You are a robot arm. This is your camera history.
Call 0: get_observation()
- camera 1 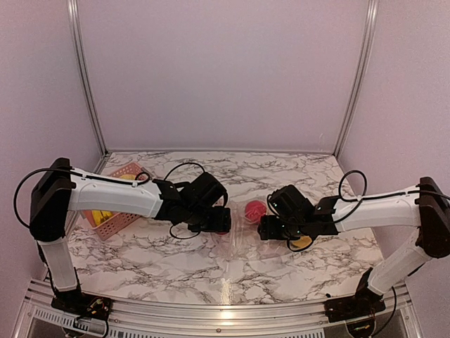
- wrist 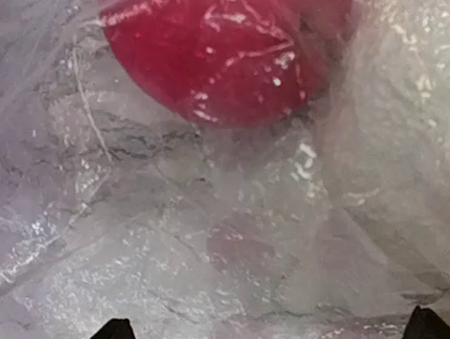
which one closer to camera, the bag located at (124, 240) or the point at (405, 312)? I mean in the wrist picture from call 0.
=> the point at (405, 312)
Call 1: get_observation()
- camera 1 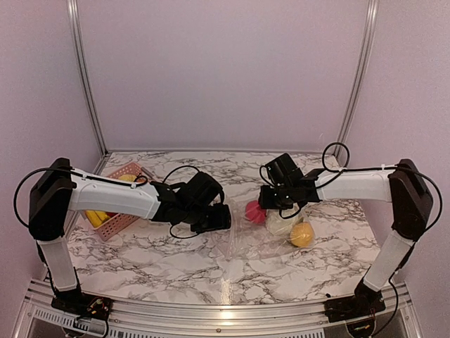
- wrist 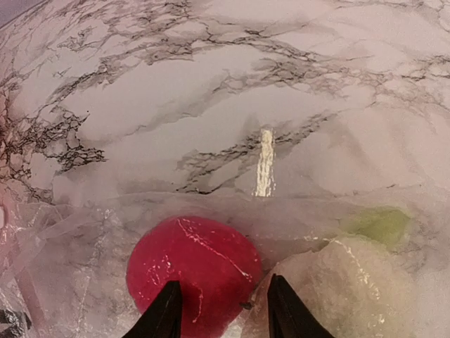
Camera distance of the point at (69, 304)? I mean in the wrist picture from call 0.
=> about 7.1 in
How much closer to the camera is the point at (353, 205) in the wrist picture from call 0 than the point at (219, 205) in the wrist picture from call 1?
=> 2.7 in
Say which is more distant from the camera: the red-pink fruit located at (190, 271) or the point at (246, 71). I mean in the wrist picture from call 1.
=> the point at (246, 71)
